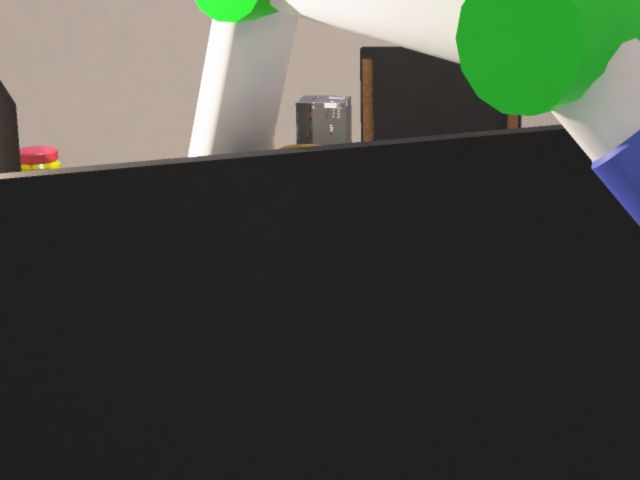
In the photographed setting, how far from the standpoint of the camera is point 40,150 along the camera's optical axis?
1.784 meters

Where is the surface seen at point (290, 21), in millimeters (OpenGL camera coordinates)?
(-23, 167, -1009)

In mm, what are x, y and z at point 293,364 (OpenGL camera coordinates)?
(-21, -98, -1038)

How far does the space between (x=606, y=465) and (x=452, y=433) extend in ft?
0.531

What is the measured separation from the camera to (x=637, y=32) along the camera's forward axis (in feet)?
2.483

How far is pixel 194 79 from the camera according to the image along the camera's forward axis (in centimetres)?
504.1

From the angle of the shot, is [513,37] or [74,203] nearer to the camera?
[513,37]

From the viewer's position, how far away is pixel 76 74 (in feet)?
16.897

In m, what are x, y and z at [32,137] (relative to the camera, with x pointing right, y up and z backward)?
(-1.149, 0.410, -5.262)

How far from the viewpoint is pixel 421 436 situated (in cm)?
109.5

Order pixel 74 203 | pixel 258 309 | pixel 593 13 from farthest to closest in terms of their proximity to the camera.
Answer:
1. pixel 258 309
2. pixel 74 203
3. pixel 593 13

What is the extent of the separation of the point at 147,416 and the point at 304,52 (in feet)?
13.115

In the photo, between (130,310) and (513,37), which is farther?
(130,310)

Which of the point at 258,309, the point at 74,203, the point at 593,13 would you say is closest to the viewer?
the point at 593,13

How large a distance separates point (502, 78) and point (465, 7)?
47 millimetres

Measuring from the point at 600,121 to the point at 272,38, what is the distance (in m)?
0.333

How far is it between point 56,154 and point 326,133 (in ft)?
1.222

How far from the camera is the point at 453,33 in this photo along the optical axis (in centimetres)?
80.4

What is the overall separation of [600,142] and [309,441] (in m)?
0.410

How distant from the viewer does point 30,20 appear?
513.9 centimetres

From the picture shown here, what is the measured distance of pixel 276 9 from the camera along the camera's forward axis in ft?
3.235

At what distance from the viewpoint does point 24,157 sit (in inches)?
69.42

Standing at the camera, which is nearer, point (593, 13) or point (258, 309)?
point (593, 13)
